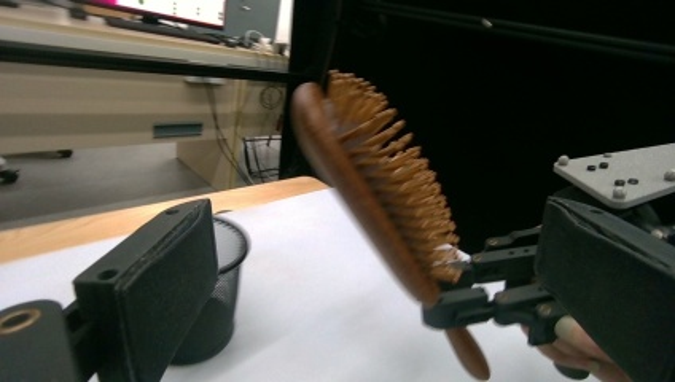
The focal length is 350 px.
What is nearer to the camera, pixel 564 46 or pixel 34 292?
pixel 34 292

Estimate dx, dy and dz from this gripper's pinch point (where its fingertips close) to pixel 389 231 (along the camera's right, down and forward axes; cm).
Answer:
(1.3, 1.2, 4.5)

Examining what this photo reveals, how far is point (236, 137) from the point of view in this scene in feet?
5.563

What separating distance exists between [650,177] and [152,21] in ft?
5.838

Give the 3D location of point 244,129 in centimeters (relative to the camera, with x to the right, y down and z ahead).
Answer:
(-45.8, -30.1, 170.9)

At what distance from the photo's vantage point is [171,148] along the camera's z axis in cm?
215.6

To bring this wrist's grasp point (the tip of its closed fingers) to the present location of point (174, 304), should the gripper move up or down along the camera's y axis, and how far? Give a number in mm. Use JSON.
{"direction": "down", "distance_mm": 17}

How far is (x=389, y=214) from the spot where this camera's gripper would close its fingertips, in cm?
4.9

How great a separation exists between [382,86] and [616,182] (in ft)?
4.596

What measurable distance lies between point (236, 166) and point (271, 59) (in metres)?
0.554

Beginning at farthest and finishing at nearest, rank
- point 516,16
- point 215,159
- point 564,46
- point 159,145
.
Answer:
point 159,145 → point 215,159 → point 516,16 → point 564,46

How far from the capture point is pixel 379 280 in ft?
1.455

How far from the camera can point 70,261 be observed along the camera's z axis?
36.0 centimetres

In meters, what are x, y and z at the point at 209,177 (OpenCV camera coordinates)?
(-0.684, -0.069, 1.847)

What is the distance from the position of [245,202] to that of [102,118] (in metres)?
1.023

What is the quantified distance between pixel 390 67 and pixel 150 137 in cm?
104.5

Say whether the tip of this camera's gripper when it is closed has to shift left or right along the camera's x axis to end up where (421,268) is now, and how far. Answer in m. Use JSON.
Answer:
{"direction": "right", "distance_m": 0.031}

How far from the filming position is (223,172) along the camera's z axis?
1767 mm

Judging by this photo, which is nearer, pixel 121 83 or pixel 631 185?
pixel 631 185

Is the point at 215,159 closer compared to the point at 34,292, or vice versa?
the point at 34,292

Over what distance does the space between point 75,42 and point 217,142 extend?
708mm

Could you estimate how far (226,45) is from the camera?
1.539 m

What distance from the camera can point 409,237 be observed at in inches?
6.52

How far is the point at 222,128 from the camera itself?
1.616m

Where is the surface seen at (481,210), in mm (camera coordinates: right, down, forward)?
(545, 77, 1296)

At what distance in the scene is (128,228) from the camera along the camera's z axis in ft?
1.475

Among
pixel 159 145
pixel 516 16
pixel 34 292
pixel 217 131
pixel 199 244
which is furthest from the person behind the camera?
pixel 159 145
